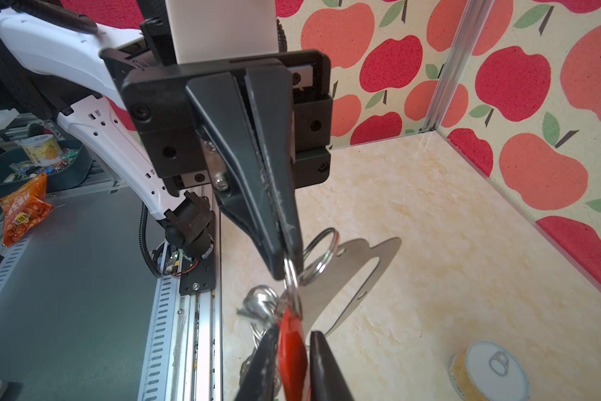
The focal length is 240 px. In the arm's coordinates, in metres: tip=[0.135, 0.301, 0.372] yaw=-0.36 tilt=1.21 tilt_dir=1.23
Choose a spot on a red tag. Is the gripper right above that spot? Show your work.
Red tag: at (292, 371)
Where the gripper would land: (288, 345)
Gap right in the image ~ 0.001 m
Gap up in the image ~ -0.009 m
Image right, in the arm's axes = (cos(yaw), sin(yaw)) = (cos(-0.36), sin(-0.36)) = (0.936, -0.352)
Image up, in the arm's axes = (-sin(yaw), cos(yaw)) = (0.352, 0.936)
Move = gap right * image right + gap up * image up = 0.001 * (0.936, -0.352) + (-0.009) * (0.352, 0.936) = (-0.002, -0.009) m
New position = tip + move = (0.135, 0.301) + (-0.002, -0.009) = (0.133, 0.292) m
Length of the move = sqrt((-0.002)**2 + (-0.009)**2) = 0.009 m
Lined up (within 0.02 m)? 0.009 < 0.02, so yes
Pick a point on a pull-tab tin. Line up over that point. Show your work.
Pull-tab tin: at (488, 375)
Where the gripper would land: (288, 345)
Gap right in the image ~ 0.260 m
Gap up in the image ~ 0.037 m (measured in the arm's xy plane; from this camera angle, the point appears below the landing spot)
Image right, in the arm's axes = (cos(yaw), sin(yaw)) = (cos(-0.36), sin(-0.36)) = (0.936, -0.352)
Image up, in the arm's axes = (-sin(yaw), cos(yaw)) = (0.352, 0.936)
Move = gap right * image right + gap up * image up = 0.260 * (0.936, -0.352) + 0.037 * (0.352, 0.936) = (0.256, -0.057) m
New position = tip + move = (0.135, 0.301) + (0.256, -0.057) = (0.391, 0.244) m
Length of the move = sqrt(0.256**2 + (-0.057)**2) = 0.262 m
Lined up before moving (within 0.02 m)? 0.262 >= 0.02, so no
